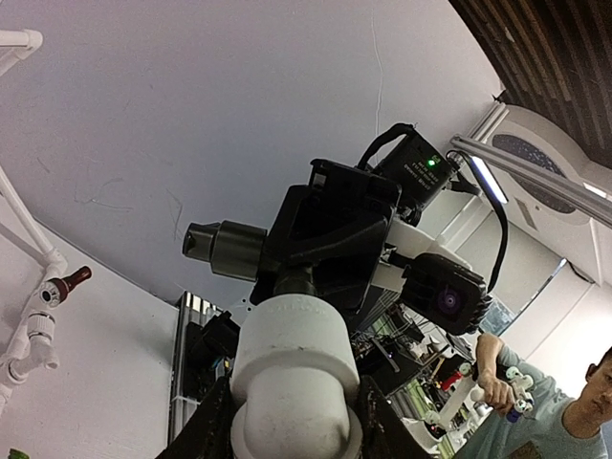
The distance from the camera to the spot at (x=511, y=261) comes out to 464.2 centimetres.
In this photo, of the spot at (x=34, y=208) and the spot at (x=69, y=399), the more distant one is the spot at (x=34, y=208).
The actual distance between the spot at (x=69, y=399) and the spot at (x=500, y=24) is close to 272.1 centimetres.
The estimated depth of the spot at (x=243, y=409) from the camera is 7.5 centimetres.
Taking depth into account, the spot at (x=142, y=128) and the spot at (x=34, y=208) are 33.0 centimetres apart.
